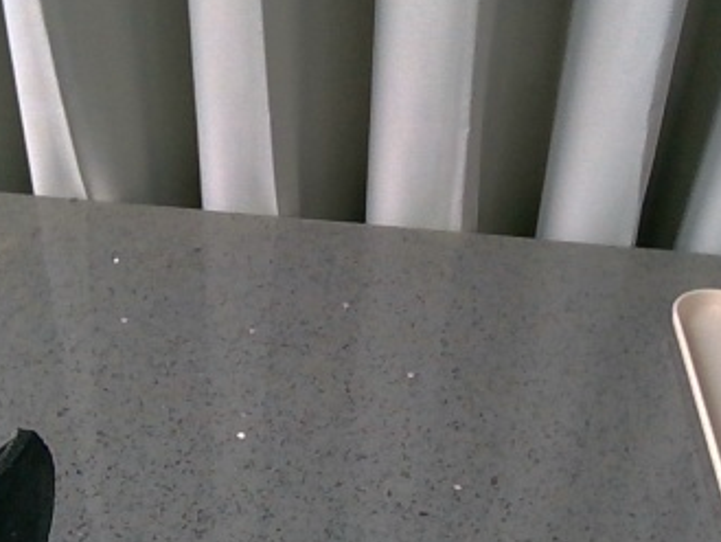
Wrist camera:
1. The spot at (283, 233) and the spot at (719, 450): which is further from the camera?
The spot at (283, 233)
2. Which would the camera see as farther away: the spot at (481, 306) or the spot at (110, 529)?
The spot at (481, 306)
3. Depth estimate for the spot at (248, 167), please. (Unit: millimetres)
653 millimeters
